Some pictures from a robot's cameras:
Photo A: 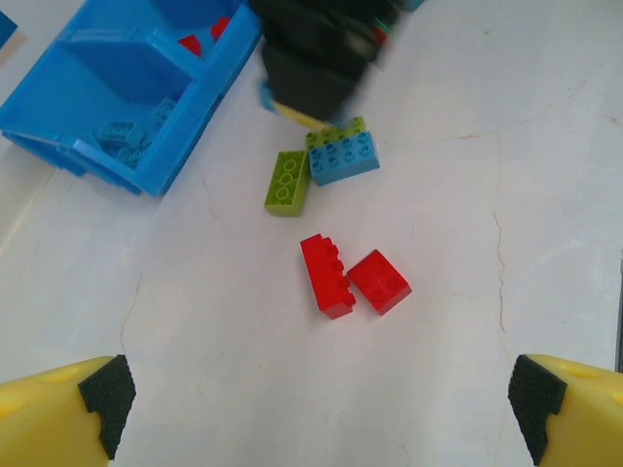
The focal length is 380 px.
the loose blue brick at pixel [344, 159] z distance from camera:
35.8 centimetres
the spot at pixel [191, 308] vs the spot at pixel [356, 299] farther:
The spot at pixel [191, 308]
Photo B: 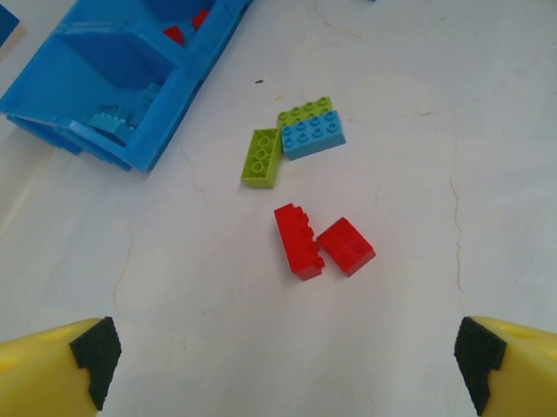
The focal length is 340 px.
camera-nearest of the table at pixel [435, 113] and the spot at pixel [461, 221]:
The spot at pixel [461, 221]
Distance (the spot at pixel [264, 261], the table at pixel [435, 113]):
22.1 centimetres
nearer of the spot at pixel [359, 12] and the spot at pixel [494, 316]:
The spot at pixel [494, 316]
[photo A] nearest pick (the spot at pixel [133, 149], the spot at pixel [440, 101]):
The spot at pixel [440, 101]
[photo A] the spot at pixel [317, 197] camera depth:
37.5 centimetres
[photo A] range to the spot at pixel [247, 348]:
33.3 centimetres
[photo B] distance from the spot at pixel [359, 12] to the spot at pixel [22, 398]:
48.8 centimetres
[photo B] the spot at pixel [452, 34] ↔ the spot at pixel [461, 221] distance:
21.6 centimetres
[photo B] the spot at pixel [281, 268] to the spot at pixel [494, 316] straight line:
17.5 centimetres
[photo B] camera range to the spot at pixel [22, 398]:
6.3 centimetres
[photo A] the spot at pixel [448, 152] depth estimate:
34.2 centimetres
